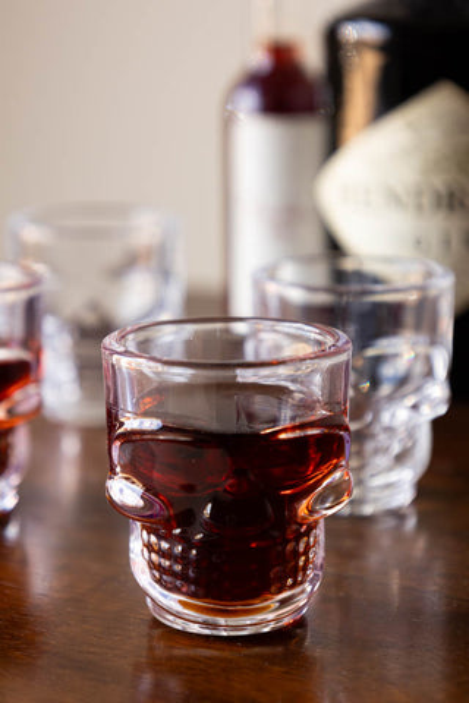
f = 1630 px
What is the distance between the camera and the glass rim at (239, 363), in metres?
about 0.328m
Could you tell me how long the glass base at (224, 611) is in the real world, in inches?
about 1.3in
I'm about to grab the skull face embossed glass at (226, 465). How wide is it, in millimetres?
about 49mm
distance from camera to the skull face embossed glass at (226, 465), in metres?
about 0.332m
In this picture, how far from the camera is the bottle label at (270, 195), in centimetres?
about 52.8cm
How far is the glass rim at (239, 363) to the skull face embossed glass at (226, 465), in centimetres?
about 2.1cm
